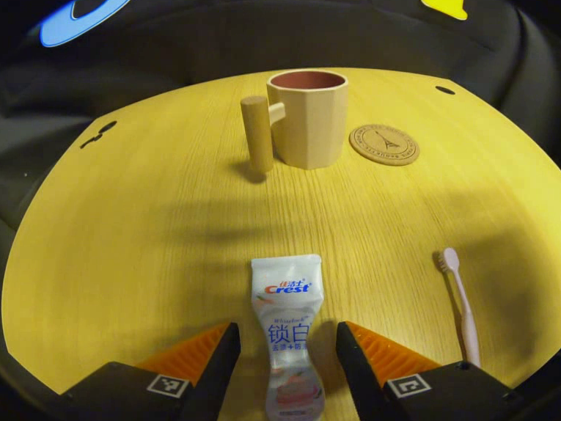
- range to the yellow desktop at (x=150, y=232): 8.5 inches
- pixel of the white toothpaste tube: (x=288, y=342)
- depth to the spot at (x=356, y=359): 3.6 inches
- camera depth of the spot at (x=281, y=100): 7.7 inches
- tan cup position in the image: (x=308, y=119)
- pixel of the pink toothbrush: (x=468, y=331)
